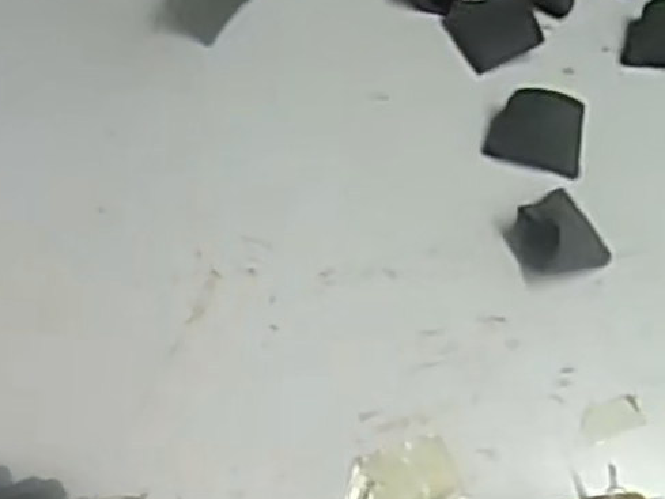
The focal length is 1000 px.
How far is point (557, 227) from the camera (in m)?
0.45
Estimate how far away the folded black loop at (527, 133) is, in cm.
48.6
